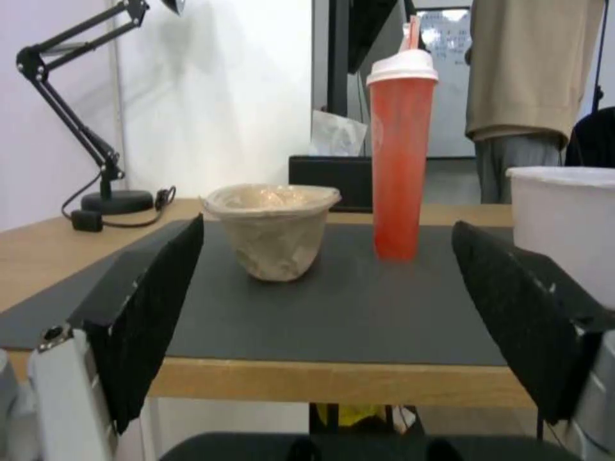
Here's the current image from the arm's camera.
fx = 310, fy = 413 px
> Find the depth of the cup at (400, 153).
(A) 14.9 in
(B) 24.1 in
(A) 14.9 in
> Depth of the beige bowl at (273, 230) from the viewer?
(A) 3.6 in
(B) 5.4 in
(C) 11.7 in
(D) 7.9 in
(C) 11.7 in
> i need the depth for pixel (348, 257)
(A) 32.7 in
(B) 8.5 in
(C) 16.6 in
(C) 16.6 in
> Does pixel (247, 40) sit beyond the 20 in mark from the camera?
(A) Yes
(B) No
(A) Yes
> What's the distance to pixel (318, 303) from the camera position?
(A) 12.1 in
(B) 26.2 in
(A) 12.1 in
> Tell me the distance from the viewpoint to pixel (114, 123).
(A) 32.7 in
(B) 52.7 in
(A) 32.7 in
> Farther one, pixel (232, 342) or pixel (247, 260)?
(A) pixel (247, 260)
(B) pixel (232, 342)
(A) pixel (247, 260)
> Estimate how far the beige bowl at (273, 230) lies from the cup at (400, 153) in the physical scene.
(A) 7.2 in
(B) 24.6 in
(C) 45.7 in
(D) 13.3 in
(A) 7.2 in
